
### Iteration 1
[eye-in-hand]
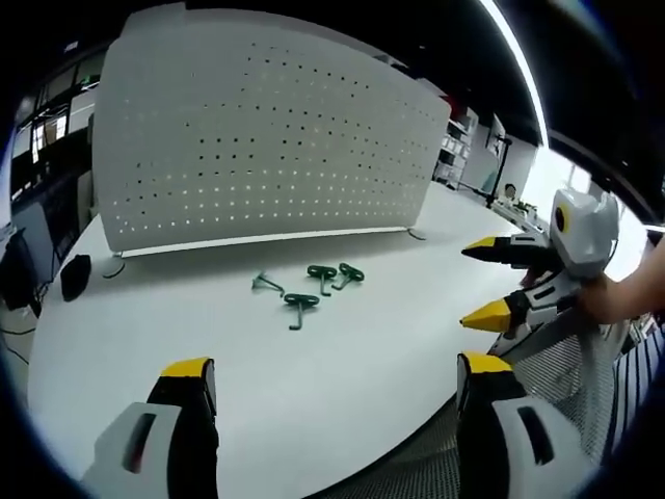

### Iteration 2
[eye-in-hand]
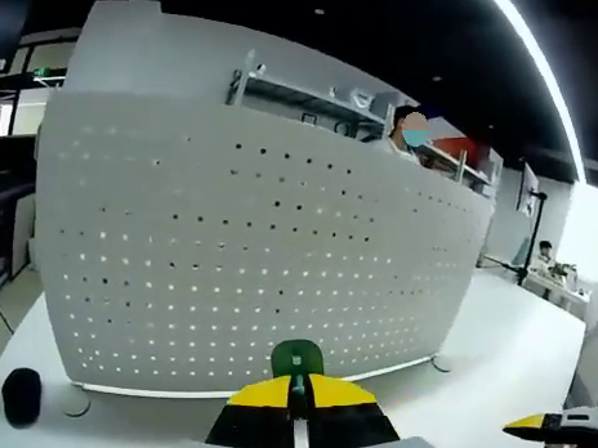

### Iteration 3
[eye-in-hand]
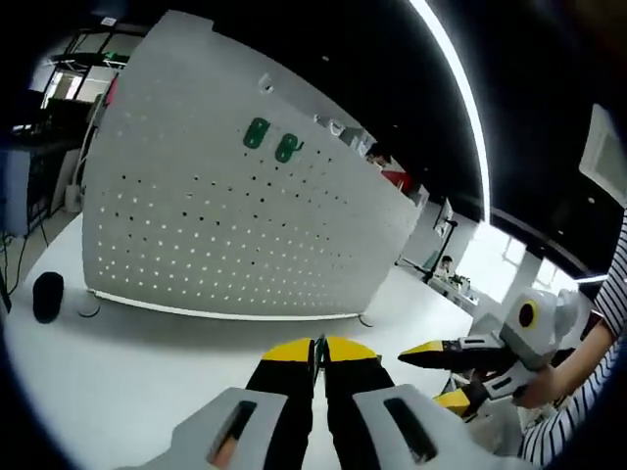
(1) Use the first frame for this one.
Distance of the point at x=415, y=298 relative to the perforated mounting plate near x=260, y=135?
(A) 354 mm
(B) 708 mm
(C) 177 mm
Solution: A
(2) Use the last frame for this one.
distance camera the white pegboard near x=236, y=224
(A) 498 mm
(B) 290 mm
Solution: B
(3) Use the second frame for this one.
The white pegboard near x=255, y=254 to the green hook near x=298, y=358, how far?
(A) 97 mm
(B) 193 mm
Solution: B
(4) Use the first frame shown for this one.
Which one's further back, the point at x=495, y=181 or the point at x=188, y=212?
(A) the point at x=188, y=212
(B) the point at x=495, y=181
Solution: B
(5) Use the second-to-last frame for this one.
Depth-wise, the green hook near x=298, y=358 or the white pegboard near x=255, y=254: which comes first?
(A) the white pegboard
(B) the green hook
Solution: B
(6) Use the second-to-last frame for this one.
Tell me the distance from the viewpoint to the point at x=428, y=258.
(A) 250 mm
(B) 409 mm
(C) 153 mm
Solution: B
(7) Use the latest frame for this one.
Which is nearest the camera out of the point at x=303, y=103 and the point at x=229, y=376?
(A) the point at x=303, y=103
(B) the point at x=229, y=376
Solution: B
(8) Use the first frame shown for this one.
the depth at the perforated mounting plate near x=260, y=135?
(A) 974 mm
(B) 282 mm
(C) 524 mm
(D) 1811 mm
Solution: B
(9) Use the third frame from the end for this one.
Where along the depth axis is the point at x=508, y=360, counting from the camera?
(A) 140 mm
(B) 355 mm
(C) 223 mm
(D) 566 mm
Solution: C
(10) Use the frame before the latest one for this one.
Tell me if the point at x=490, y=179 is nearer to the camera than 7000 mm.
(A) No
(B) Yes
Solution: B
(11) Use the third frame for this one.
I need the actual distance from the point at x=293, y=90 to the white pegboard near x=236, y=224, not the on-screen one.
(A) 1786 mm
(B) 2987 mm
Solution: B
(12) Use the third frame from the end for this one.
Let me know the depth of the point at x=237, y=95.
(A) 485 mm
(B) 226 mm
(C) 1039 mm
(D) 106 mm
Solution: B
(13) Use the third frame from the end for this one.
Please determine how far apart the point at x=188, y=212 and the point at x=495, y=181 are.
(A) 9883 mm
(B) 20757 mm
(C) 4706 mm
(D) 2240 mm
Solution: D
